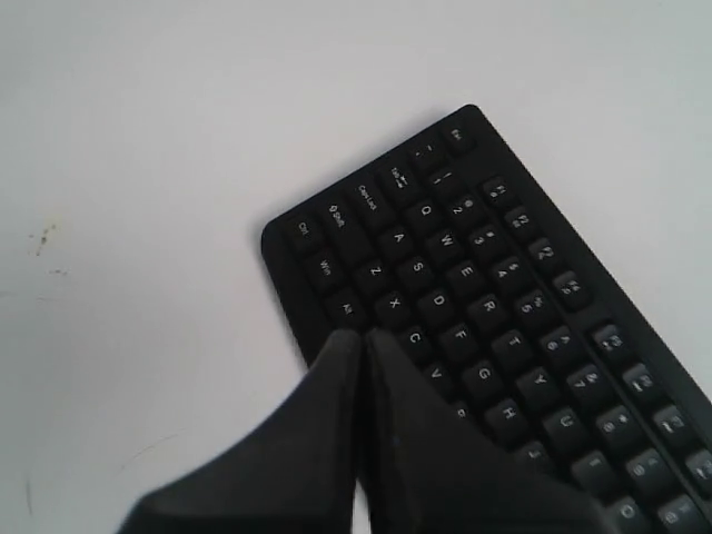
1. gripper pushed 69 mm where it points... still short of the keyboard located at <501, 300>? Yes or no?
Yes.
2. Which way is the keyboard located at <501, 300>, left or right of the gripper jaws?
Right.
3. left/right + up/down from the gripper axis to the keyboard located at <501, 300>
Right: 69 mm, down: 42 mm.
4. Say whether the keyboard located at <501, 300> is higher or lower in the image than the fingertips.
Higher.
